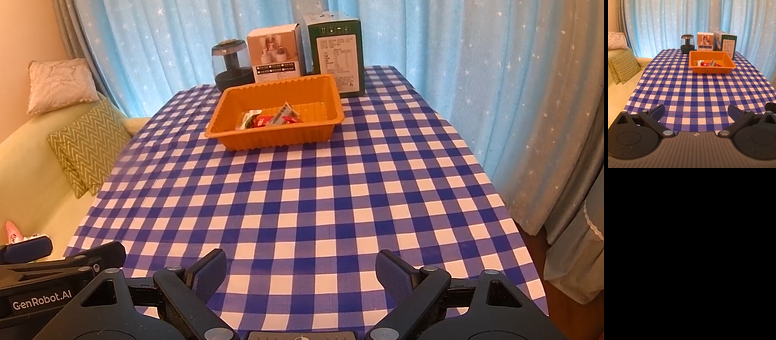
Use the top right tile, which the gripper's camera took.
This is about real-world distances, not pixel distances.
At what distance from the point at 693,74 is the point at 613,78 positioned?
122.7 cm

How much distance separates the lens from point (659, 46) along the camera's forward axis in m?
1.172

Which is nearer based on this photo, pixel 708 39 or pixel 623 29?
pixel 708 39

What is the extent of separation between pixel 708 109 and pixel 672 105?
0.148 m

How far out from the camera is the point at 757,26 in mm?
691

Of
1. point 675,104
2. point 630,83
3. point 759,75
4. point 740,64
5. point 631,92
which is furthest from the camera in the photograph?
point 630,83

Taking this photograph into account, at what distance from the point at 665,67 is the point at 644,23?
95.4 cm

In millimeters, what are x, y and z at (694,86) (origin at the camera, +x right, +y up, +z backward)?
(10, -11, -482)

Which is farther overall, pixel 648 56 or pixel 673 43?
pixel 648 56

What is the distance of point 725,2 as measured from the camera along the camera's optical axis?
0.677 meters

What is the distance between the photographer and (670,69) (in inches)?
23.80

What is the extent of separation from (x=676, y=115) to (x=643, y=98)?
18.7cm

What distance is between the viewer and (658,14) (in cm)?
88.9

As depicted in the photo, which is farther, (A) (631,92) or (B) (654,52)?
(B) (654,52)

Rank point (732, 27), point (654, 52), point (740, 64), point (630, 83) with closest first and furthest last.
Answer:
point (740, 64) < point (732, 27) < point (630, 83) < point (654, 52)

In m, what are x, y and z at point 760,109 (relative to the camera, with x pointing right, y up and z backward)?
(0.302, -0.117, -0.339)

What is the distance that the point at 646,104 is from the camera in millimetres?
384

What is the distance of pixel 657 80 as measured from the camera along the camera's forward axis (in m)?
0.516

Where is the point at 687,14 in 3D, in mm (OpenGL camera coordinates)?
(-55, 743, -830)

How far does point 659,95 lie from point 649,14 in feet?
3.768

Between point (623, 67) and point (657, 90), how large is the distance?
37.66 inches

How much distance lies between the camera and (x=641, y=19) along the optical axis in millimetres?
981

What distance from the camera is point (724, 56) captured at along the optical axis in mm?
657
